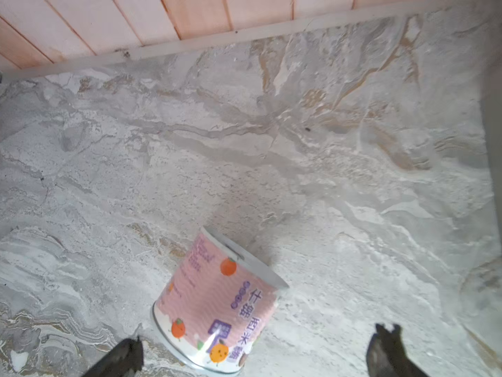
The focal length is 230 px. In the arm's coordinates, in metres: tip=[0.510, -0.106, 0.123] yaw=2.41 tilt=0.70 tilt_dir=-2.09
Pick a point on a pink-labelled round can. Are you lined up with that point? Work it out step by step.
Pink-labelled round can: pixel (214, 307)
Where the gripper would land if it went straight down: (263, 323)
Gap right in the picture ≈ -0.026 m
Gap up in the picture ≈ 0.010 m
Picture right, in the arm's axes = (cos(yaw), sin(yaw)) = (cos(2.41), sin(2.41)) = (-0.744, 0.668)
Picture up, in the arm's axes = (-sin(yaw), cos(yaw)) = (-0.668, -0.744)
Move = gap right × picture right + gap up × picture up = -0.026 × (-0.744, 0.668) + 0.010 × (-0.668, -0.744) = (0.013, -0.025) m
Goal = tip + move = (0.510, -0.106) + (0.013, -0.025) = (0.523, -0.131) m
Length of the move = √(0.013² + (-0.025)²) = 0.028 m
Lined up (within 0.02 m)? 0.028 ≥ 0.02, so no
